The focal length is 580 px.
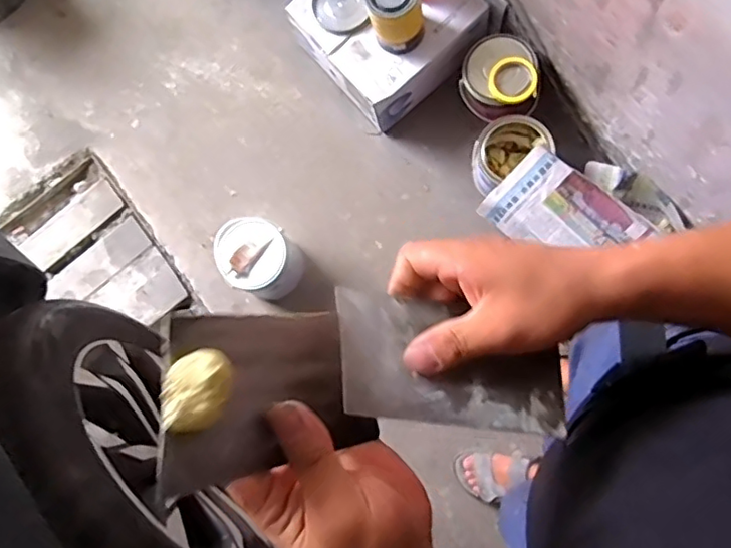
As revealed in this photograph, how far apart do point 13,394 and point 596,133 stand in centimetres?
123.4

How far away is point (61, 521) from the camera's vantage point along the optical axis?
685 millimetres

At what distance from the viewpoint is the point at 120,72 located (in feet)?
5.269

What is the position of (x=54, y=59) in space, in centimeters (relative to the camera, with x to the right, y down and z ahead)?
(-87.4, -60.3, 164.5)

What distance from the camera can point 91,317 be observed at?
107.5 cm

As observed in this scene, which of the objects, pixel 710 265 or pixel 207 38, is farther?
pixel 207 38

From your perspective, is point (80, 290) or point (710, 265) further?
point (80, 290)

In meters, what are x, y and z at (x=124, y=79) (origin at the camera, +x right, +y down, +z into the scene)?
(-0.661, -0.532, 1.602)

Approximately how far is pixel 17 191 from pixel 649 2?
156.9 cm

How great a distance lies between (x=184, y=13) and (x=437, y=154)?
0.807 metres

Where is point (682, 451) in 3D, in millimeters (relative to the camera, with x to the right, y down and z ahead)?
(165, 92, 304)

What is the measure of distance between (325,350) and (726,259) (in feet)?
0.713

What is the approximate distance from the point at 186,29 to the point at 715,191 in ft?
4.423

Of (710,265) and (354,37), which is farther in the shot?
(354,37)

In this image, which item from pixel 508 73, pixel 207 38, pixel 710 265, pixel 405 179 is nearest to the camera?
pixel 710 265

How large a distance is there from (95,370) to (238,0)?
107.8 cm

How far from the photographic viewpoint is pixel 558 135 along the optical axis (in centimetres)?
141.6

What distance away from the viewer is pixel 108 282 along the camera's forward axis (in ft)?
4.988

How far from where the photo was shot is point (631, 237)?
3.594ft

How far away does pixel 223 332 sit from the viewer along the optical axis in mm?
268

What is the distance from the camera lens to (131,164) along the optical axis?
5.124ft

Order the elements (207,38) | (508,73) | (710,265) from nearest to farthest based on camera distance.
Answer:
(710,265) < (508,73) < (207,38)

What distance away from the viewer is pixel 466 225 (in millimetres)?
1413
